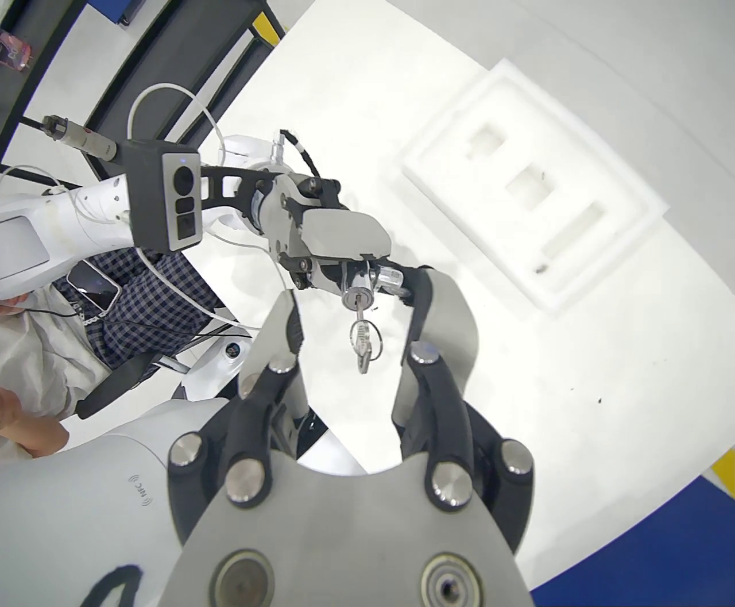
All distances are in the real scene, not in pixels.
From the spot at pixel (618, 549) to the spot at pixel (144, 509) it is 67.0 cm.
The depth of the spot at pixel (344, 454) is 75.2 cm.
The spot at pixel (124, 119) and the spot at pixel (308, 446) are 125.3 cm apart.
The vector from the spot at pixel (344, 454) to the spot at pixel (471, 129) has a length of 80.8 cm.
